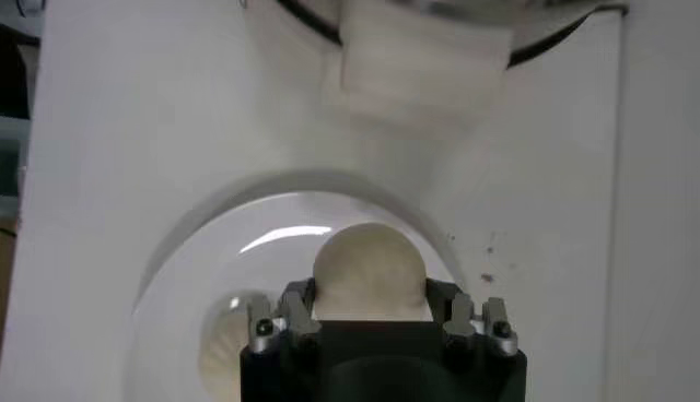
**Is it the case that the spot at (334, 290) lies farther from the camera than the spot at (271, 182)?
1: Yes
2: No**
2: No

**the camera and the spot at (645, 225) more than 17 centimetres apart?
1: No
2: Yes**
2: Yes

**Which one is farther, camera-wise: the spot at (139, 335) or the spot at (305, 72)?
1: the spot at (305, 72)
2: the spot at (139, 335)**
1: the spot at (305, 72)

